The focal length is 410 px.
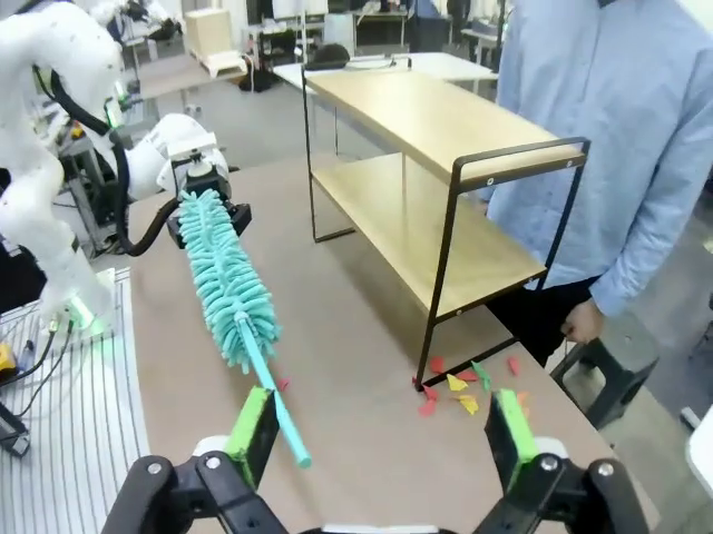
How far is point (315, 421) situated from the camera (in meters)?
0.536

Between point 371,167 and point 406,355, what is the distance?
1.106 ft

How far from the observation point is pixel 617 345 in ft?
3.348

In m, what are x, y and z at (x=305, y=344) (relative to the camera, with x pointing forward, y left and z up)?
(0.642, 0.067, -0.104)

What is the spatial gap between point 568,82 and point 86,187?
102.50 inches

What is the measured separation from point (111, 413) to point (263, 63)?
13.325 feet

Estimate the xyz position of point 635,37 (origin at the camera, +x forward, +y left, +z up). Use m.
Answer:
(0.373, -0.388, 0.327)

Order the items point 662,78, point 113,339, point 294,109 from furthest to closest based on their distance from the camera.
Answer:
point 294,109 > point 113,339 > point 662,78

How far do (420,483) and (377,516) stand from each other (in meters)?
0.067

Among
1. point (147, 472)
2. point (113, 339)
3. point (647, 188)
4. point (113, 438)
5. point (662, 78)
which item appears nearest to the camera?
point (147, 472)

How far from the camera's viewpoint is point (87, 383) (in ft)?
2.340

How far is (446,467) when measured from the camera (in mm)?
457

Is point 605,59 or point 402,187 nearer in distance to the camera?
point 605,59

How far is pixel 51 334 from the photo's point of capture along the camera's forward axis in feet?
2.441

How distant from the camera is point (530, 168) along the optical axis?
0.355 metres

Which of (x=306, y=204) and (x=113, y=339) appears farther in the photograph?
(x=306, y=204)

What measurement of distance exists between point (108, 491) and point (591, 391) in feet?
4.902

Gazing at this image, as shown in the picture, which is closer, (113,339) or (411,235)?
(411,235)

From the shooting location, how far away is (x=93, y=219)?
2240mm

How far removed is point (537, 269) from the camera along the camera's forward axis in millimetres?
464

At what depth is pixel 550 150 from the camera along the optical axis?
37.7 cm

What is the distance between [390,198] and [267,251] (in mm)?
324

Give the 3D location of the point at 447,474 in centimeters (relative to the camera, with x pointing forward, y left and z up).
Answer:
(45.0, -12.2, -23.9)
